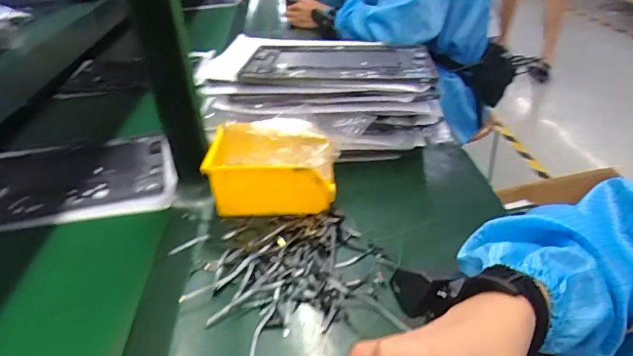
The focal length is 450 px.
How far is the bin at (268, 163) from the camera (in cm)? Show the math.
Endpoints: (200, 169), (334, 169)
Actual span ≈ 15.5 cm
Span in pixels = 334 - 200 = 134 px
Depth = focal length · actual span / span in pixels = 450 · 15.5 / 134 = 52.1 cm
